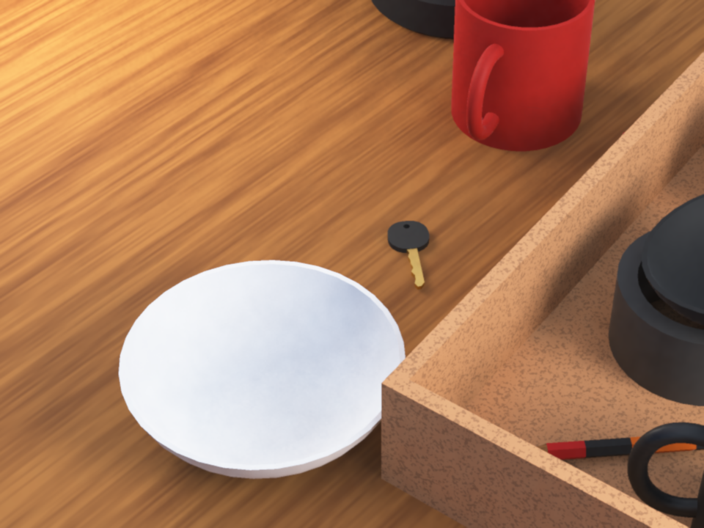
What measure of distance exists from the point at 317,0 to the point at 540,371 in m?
0.405

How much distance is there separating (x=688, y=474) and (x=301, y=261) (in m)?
0.269

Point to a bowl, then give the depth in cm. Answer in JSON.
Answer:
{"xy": [260, 367], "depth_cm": 85.5}

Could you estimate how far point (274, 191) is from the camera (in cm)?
97.3

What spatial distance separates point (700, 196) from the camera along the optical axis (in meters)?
0.857

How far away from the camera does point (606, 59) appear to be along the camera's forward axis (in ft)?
3.527

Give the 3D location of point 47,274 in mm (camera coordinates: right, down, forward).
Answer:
(-185, 6, 920)

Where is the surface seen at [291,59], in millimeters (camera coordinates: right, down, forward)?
(-43, -146, 1080)

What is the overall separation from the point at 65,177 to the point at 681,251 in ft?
1.311

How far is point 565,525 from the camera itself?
723 millimetres

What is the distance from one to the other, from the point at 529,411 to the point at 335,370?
0.111m

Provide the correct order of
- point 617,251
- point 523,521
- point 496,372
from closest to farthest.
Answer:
1. point 523,521
2. point 496,372
3. point 617,251

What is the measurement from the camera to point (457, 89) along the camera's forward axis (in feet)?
3.292

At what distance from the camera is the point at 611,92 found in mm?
1046

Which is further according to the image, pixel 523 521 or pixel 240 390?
pixel 240 390

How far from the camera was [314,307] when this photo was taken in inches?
33.96

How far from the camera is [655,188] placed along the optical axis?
952 mm

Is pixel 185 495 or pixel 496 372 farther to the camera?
pixel 496 372
